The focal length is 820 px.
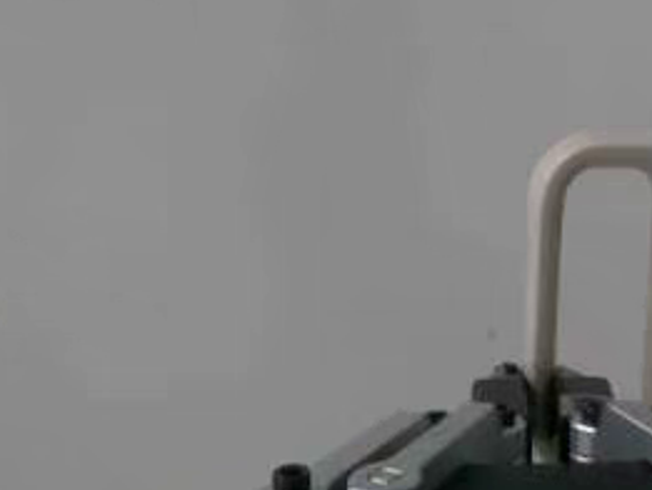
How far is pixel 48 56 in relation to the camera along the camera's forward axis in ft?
1.912

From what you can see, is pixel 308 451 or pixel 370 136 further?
pixel 308 451

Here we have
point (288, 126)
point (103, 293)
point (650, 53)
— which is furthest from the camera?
point (103, 293)

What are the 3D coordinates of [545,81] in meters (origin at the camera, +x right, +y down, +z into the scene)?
(0.144, -0.108, 0.521)

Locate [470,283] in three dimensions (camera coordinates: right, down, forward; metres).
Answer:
(0.099, 0.026, 0.554)

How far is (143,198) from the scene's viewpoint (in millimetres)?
584

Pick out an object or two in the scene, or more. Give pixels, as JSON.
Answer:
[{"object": "handle", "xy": [588, 186]}]

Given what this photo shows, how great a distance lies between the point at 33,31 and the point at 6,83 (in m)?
0.040

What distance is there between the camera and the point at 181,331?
0.594m

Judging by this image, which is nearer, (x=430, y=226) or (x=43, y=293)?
(x=430, y=226)

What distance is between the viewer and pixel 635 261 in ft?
1.730

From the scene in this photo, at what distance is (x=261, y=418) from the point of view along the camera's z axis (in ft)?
1.958

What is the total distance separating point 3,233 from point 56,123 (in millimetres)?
83

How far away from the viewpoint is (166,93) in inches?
22.43

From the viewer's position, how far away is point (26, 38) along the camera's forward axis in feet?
1.917

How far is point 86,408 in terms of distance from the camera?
0.618 metres

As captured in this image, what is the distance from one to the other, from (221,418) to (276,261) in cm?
11.8

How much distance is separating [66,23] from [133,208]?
129 millimetres
